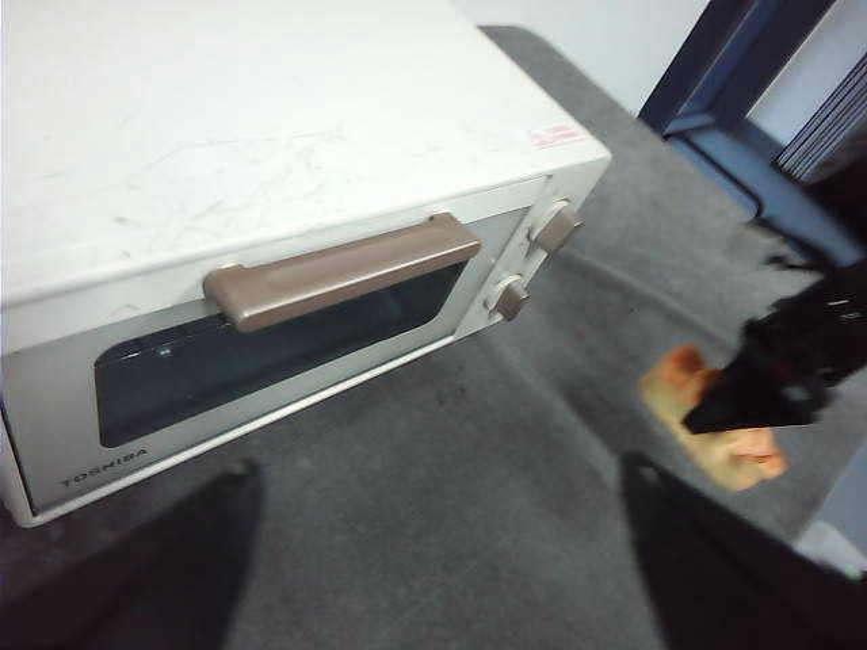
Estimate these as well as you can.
<question>If the handle is the target, which direction of camera turn would correct the aim, right or left?</question>
<answer>left</answer>
<question>In a list sorted by decreasing x-coordinate, would an object exactly at the image centre come before or after the handle?</question>
<answer>before</answer>
